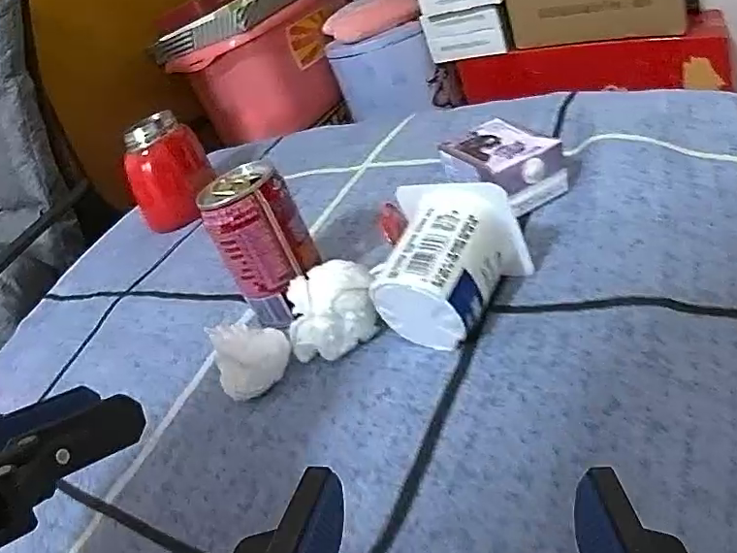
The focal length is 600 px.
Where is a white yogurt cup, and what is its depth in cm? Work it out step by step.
Pixel: (461, 241)
Edges: (432, 347), (479, 182)
Span in pixels = √((479 − 432)² + (347 − 182)²) = 172 px
Real span ≈ 8.1 cm
Distance from the camera = focal length × real span / span in pixels = 600 × 8.1 / 172 = 28.3 cm
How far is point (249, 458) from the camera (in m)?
0.262
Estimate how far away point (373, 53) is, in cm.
81.8
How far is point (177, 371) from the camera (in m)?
0.331
